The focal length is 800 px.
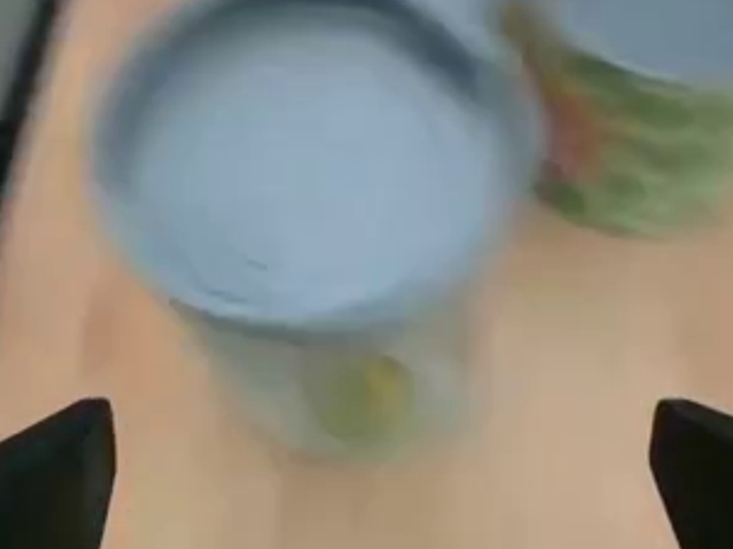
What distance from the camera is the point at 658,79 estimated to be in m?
0.154

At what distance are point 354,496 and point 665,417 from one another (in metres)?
0.224

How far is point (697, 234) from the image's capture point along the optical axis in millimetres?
360

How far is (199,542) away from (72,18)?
290 mm

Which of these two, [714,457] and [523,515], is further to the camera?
[523,515]

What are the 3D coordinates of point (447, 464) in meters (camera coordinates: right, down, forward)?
(0.032, 0.076, 0.319)

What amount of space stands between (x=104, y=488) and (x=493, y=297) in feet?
0.874

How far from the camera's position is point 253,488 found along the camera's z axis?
1.033 ft

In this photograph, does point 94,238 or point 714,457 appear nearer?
point 714,457

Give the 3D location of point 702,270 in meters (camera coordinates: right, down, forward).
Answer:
(0.146, -0.001, 0.353)

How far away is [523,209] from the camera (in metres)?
0.366

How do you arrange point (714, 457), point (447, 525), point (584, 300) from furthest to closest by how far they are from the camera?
point (584, 300) > point (447, 525) > point (714, 457)

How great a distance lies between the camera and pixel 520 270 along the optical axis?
35.4cm

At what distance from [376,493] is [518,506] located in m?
0.056

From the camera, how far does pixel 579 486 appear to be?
0.315m

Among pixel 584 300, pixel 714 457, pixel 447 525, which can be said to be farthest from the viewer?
pixel 584 300

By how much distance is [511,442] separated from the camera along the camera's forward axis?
1.056 ft

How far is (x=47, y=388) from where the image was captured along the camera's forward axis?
1.093ft

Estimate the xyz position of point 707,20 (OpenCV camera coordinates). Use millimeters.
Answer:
(68, -51, 162)

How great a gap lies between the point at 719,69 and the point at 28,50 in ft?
1.210

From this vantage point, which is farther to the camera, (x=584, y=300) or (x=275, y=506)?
(x=584, y=300)

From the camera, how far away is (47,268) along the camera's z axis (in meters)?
0.358
